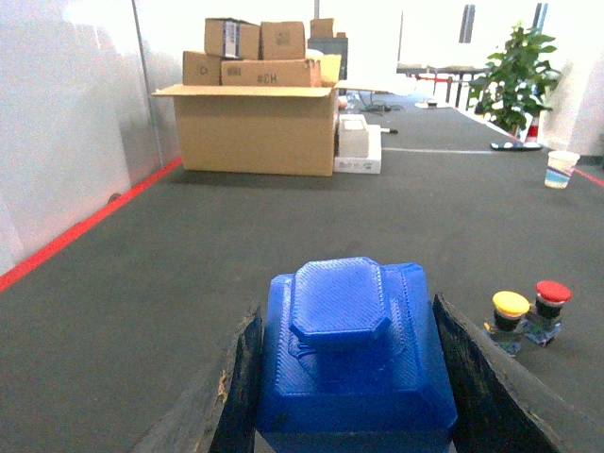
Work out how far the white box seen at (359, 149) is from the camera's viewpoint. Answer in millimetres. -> 1135 mm
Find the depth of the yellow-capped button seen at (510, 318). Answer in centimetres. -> 44.6 cm
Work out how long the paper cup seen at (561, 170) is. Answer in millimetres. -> 101 mm
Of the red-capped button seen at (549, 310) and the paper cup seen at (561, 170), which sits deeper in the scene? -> the paper cup
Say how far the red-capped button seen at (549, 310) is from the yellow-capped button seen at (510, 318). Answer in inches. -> 2.7 in
